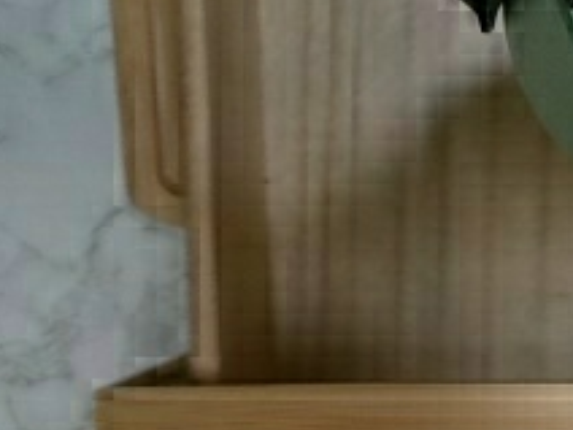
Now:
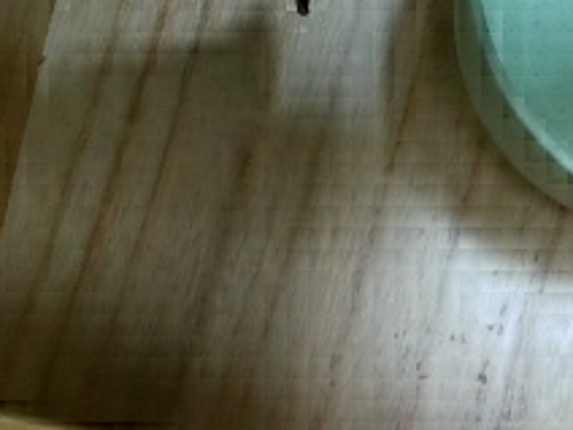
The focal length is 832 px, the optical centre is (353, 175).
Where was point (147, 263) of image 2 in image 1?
[359, 288]
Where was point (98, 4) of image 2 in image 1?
[291, 138]
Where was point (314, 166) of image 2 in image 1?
[445, 207]
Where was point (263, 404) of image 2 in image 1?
[449, 358]
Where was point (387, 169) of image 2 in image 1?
[491, 198]
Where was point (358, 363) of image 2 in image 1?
[500, 322]
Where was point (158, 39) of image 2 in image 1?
[332, 151]
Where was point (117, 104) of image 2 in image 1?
[318, 196]
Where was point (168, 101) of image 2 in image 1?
[347, 187]
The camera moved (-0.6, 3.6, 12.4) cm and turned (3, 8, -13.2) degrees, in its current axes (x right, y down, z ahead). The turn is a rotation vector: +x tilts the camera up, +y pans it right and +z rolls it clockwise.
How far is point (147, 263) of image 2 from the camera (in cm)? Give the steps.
Same point in image 1: (359, 288)
Lens distortion: small
With the camera's turn undone = (359, 288) rotated by (-3, -8, 13.2) degrees = (211, 319)
Disparity in x = 211 - 147 = 64 px
Pixels from centre = 211 - 353 = -142 px
Depth = (focal length × move right - pixels from centre × move ahead) / disparity = (832 × (-0.6) - (-142) × 12.4) / 64 = (-499.2 - (-1760.8)) / 64 = 1261.6 / 64 = 19.7 cm
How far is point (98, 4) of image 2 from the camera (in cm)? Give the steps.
Same point in image 1: (291, 138)
Lens distortion: small
With the camera's turn undone = (291, 138) rotated by (-3, -8, 13.2) degrees = (179, 154)
Disparity in y = 154 - 4 = 150 px
Pixels from centre = 154 - 175 = -21 px
Depth = (focal length × move down - pixels from centre × move ahead) / disparity = (832 × 3.6 - (-21) × 12.4) / 150 = (2995.2 - (-260.4)) / 150 = 3255.6 / 150 = 21.7 cm
